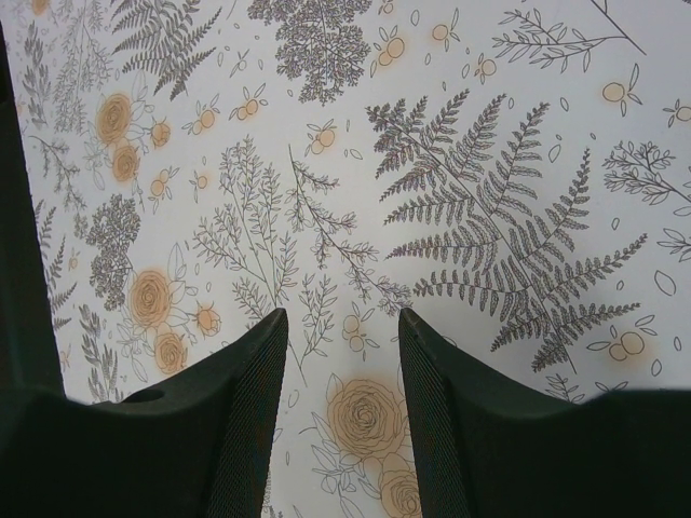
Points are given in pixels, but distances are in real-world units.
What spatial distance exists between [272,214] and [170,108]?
0.123 metres

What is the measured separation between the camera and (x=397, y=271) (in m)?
0.215

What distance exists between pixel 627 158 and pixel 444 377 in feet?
0.489

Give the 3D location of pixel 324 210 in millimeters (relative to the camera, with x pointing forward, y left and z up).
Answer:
(236, 12, 29)

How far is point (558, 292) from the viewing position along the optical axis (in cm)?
18.3

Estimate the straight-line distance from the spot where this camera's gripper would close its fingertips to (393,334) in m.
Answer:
0.070

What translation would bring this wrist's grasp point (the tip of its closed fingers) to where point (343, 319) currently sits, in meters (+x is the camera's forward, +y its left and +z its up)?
(0.076, 0.000, -0.011)

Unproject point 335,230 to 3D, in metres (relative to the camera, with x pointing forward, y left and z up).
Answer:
(0.232, 0.006, 0.018)

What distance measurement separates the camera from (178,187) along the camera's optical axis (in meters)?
0.287

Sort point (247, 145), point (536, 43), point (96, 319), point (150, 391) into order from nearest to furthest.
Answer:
point (150, 391) < point (536, 43) < point (247, 145) < point (96, 319)

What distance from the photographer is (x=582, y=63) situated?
186mm

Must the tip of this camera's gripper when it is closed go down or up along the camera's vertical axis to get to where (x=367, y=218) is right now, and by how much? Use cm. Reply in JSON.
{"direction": "up", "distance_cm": 4.3}

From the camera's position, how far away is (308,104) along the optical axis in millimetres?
247

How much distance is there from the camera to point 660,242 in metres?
0.168

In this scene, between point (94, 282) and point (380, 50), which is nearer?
point (380, 50)

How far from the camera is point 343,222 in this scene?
9.07 inches

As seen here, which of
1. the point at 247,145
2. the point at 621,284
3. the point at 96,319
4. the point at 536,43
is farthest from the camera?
the point at 96,319

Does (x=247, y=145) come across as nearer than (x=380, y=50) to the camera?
No

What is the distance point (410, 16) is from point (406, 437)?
217 mm

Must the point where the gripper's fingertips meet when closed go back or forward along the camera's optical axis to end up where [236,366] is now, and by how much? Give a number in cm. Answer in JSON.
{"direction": "back", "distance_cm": 5.7}

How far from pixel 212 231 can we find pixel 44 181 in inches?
7.80

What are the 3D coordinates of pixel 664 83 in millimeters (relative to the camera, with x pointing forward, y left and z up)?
(172, -131, 74)

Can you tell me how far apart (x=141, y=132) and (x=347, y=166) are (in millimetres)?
173

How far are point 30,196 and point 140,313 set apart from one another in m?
0.176

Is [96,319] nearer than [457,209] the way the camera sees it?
No

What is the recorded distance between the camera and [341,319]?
22.6cm

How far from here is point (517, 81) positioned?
0.648ft
